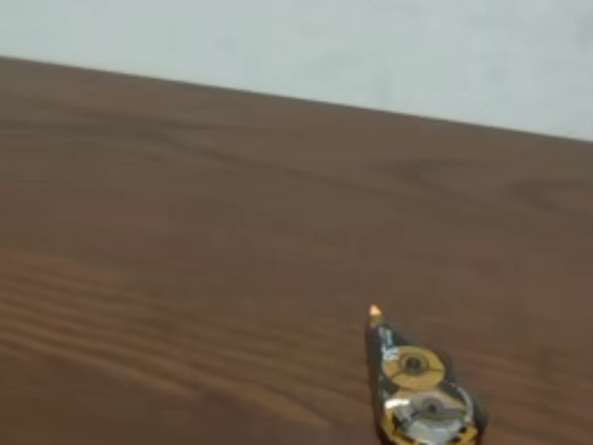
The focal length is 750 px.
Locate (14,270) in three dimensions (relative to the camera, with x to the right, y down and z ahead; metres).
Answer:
(-0.155, 0.027, 0.408)

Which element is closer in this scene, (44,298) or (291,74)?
(44,298)

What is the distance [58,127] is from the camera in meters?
0.561

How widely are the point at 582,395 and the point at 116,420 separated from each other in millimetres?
215

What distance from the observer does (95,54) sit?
2.147 ft

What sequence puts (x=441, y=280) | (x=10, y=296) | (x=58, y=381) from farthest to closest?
(x=441, y=280) → (x=10, y=296) → (x=58, y=381)

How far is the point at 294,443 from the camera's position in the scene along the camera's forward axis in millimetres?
319

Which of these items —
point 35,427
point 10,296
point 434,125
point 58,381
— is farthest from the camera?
point 434,125

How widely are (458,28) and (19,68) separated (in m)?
0.377

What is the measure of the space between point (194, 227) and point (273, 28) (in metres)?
0.223

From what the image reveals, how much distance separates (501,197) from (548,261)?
0.077 meters

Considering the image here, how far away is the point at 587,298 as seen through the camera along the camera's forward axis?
42.2cm

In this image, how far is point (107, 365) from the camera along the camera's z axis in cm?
35.2

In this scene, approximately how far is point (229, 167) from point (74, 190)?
4.20 inches

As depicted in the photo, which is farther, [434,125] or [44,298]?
[434,125]

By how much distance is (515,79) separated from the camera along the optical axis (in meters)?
0.583

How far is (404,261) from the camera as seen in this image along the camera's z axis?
44.1cm

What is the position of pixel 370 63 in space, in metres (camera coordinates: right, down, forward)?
(0.059, -0.128, 0.603)

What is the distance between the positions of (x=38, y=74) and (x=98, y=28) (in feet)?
0.216

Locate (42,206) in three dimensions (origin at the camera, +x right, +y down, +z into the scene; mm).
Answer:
(-159, -10, 465)

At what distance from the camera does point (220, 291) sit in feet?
1.325

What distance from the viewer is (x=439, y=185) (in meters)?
0.520

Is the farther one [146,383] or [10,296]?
[10,296]
